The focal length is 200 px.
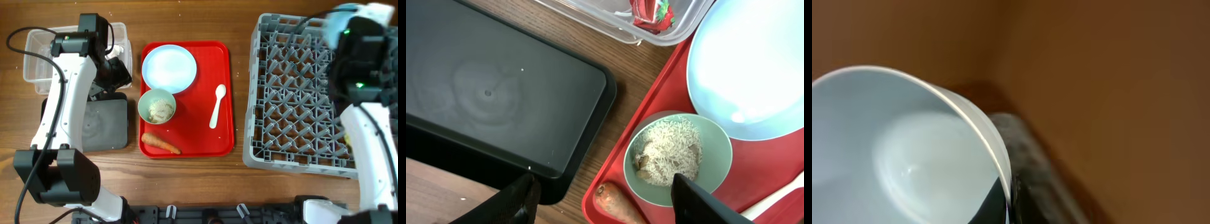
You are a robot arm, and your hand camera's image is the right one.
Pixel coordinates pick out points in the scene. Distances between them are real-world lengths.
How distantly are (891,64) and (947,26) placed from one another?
0.134 m

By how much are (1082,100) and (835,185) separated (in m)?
0.371

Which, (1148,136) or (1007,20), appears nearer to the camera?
(1148,136)

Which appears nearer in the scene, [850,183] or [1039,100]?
[850,183]

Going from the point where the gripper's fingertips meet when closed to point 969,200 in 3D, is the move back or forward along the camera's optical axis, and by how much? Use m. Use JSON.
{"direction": "forward", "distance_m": 0.041}

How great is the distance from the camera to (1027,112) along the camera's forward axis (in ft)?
1.611

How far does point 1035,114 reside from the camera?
47.9 cm

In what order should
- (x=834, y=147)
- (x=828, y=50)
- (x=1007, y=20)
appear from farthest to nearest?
(x=1007, y=20)
(x=828, y=50)
(x=834, y=147)

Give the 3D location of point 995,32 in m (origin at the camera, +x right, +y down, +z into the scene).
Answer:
(-0.031, -0.175, 0.446)

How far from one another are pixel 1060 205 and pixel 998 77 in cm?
32.8

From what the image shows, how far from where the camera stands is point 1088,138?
1.331 ft

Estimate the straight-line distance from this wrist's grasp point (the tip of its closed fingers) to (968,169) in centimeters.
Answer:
4.8

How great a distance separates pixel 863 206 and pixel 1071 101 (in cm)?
36.4

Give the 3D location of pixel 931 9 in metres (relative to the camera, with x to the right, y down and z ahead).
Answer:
(-0.140, -0.184, 0.361)

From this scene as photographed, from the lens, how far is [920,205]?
0.139m

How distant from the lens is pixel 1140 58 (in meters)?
0.310

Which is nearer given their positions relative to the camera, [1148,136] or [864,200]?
[864,200]

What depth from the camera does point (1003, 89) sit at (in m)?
0.526

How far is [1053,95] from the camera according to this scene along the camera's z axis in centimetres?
43.0

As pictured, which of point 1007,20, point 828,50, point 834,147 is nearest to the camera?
point 834,147

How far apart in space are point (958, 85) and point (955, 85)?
0.013m

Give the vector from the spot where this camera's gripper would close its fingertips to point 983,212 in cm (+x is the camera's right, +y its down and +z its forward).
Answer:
(-0.7, -0.4, -3.4)

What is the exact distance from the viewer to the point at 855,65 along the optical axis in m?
0.358

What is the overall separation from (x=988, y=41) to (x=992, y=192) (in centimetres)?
43.2

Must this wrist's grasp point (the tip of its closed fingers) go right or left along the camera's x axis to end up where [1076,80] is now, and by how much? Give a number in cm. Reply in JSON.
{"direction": "right", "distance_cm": 12.8}

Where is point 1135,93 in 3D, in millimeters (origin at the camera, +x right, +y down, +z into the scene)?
(207, -30, 328)

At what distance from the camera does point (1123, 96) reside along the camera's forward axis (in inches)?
13.44
